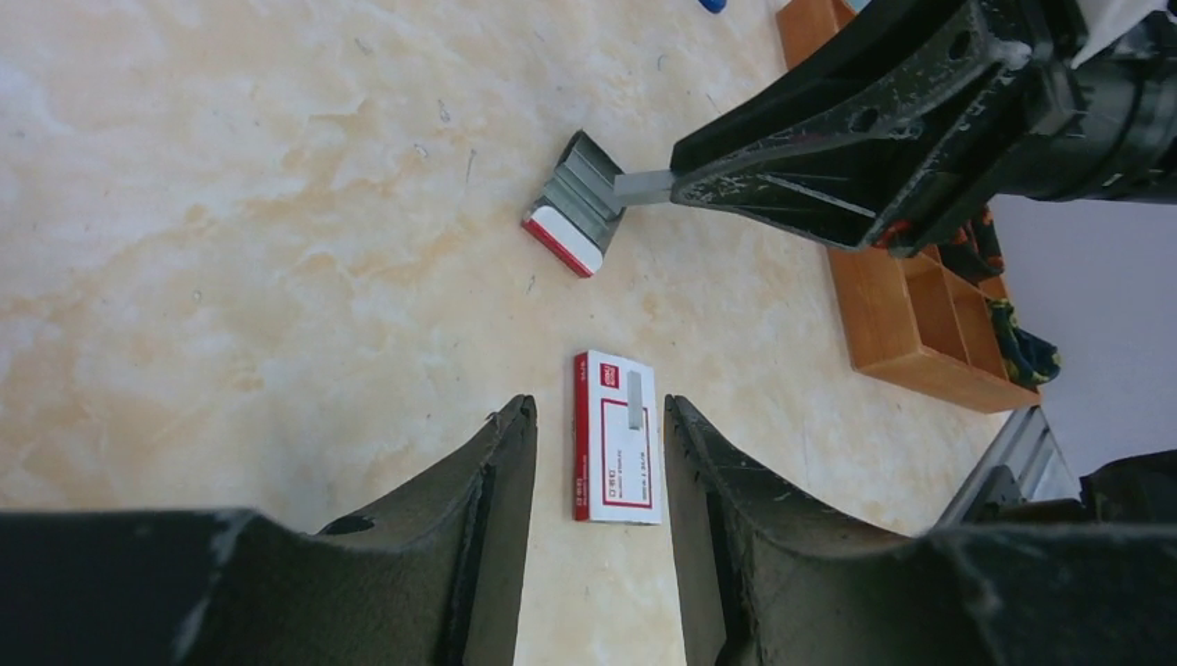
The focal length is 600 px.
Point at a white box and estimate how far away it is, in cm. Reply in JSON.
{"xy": [619, 443], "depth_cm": 24.3}
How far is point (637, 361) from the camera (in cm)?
28.3
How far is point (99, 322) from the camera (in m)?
0.155
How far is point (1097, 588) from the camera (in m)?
0.031
